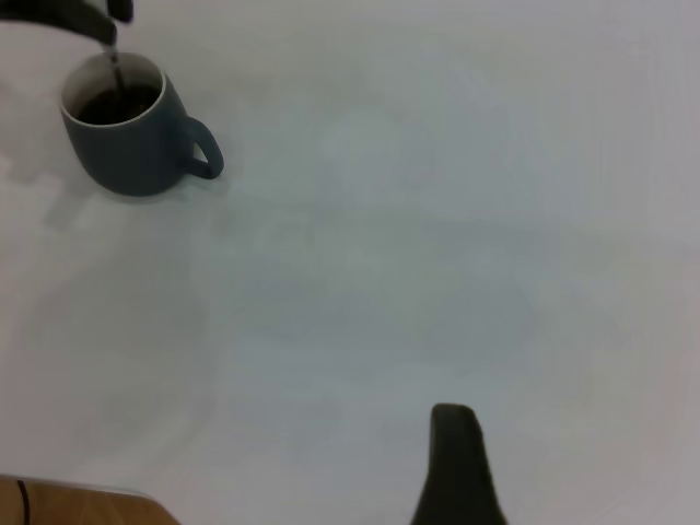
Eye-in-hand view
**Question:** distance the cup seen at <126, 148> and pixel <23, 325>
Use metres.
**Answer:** It's about 0.154 metres.

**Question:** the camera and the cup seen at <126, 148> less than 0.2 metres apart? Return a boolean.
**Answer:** false

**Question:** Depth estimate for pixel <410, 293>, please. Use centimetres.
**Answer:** Its depth is about 52.1 centimetres.

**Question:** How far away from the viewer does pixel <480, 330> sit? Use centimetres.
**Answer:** It's about 50.6 centimetres away.

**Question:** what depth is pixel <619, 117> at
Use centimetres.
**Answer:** Depth: 61.1 centimetres.

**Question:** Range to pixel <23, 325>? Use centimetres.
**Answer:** Roughly 50.5 centimetres from the viewpoint.

